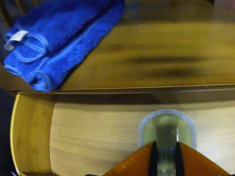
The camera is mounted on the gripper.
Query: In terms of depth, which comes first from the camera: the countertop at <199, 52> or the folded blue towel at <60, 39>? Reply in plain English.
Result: Of the two, the countertop at <199, 52> and the folded blue towel at <60, 39>, the one nearest the camera is the countertop.
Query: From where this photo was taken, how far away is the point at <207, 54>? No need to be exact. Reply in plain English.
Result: The point at <207, 54> is at a depth of 0.11 m.
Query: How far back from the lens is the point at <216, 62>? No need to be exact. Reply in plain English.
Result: The point at <216, 62> is at a depth of 0.10 m.
